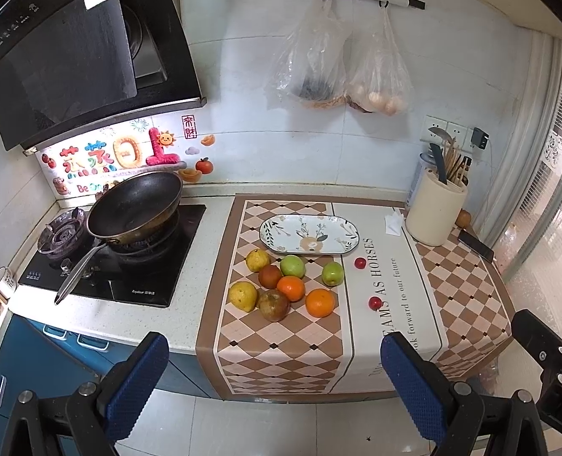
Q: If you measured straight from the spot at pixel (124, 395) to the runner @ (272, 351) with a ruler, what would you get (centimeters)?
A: approximately 45.7 cm
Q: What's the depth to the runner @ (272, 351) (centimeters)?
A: approximately 47.3 cm
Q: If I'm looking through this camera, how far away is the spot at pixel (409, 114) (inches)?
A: approximately 27.0 in
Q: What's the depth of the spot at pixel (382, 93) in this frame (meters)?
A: approximately 0.567 m
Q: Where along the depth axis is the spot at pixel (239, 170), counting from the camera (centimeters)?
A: approximately 84.9 cm
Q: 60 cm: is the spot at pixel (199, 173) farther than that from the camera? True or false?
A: true
